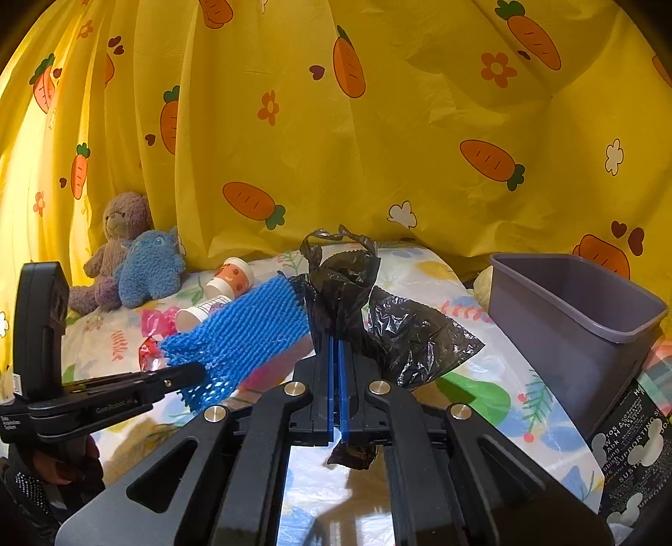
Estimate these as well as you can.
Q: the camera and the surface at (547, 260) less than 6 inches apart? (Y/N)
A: N
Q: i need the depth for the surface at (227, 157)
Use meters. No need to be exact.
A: 0.53 meters, roughly.
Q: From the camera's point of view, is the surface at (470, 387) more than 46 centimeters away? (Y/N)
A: N
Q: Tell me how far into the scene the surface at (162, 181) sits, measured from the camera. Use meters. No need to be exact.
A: Estimated at 0.53 meters.
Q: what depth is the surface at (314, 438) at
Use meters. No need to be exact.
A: 0.07 meters.
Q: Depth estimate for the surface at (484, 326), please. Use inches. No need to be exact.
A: Maybe 11 inches.
